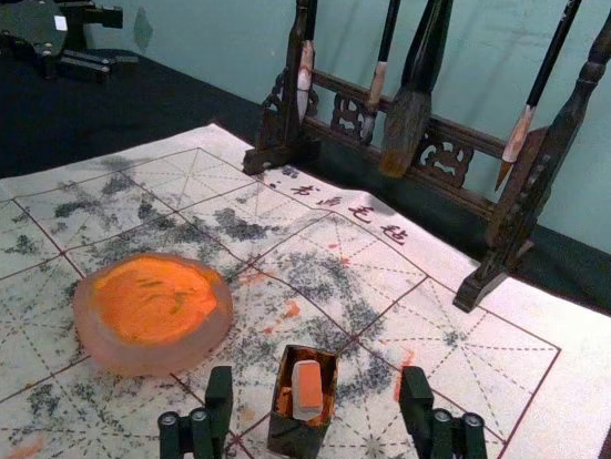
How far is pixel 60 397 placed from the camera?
8.81 inches

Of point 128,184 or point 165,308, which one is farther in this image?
point 128,184

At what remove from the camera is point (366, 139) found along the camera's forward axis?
0.386m

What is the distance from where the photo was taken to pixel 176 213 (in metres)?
0.379

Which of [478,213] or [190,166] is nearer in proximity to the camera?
[478,213]

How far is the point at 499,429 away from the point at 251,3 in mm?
571

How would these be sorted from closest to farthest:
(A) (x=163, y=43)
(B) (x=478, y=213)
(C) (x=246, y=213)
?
(B) (x=478, y=213) < (C) (x=246, y=213) < (A) (x=163, y=43)

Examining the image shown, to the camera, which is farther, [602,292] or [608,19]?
[602,292]

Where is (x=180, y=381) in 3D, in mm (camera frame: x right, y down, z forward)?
(-70, 86, 240)

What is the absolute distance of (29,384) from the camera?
22.8 centimetres

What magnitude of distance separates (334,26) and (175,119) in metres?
0.225

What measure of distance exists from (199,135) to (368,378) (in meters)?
0.369

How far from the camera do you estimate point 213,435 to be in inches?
5.24

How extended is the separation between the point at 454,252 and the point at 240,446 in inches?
9.40

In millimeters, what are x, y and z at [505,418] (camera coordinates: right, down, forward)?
(111, 106, 241)

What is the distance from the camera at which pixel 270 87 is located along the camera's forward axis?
2.002 ft

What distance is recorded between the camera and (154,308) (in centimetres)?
26.6

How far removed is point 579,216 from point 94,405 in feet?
1.374

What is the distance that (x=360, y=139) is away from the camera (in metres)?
0.392

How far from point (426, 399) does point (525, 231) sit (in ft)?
0.726

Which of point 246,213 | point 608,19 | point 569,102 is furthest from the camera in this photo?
point 246,213

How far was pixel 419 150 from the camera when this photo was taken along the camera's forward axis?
356 millimetres

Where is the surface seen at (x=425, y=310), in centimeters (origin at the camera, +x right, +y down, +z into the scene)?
(8.3, 5.7, 30.5)
